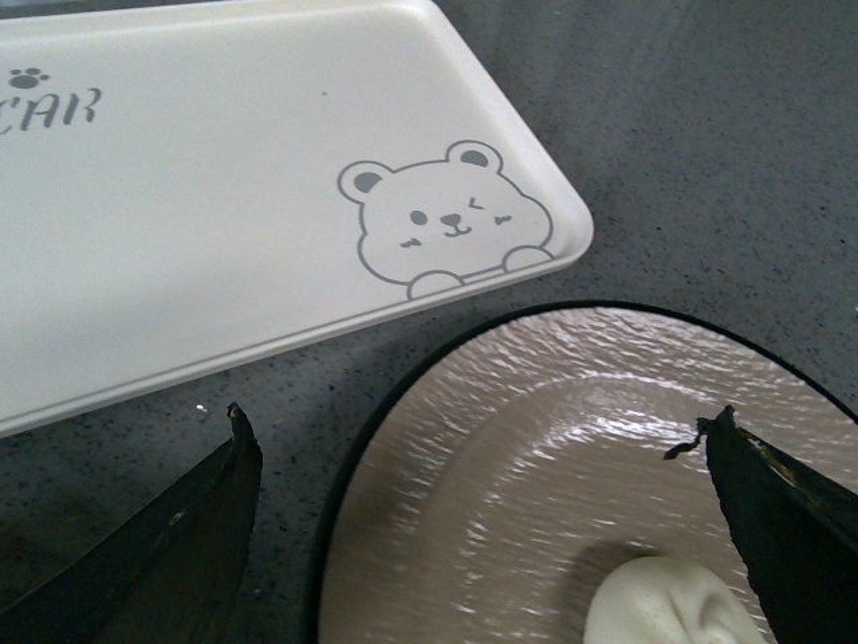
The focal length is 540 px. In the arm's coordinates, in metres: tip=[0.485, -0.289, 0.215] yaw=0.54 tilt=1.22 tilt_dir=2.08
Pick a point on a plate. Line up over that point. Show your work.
Plate: pixel (511, 476)
Spot straight below the gripper: (422, 568)
Gap right in the image: about 0.032 m
Gap up in the image: about 0.034 m
Image right, in the arm's axes = (cos(yaw), sin(yaw)) = (cos(0.54), sin(0.54)) = (0.858, 0.514)
Image up, in the arm's axes = (-sin(yaw), cos(yaw)) = (-0.514, 0.858)
Move = gap right * image right + gap up * image up = 0.032 * (0.858, 0.514) + 0.034 * (-0.514, 0.858) = (0.010, 0.046) m
Target = tip + move = (0.485, -0.289) + (0.010, 0.046) = (0.495, -0.243) m
Distance to move = sqrt(0.010^2 + 0.046^2) = 0.047 m
Lined up before the move (within 0.02 m)? 0.047 >= 0.02, so no
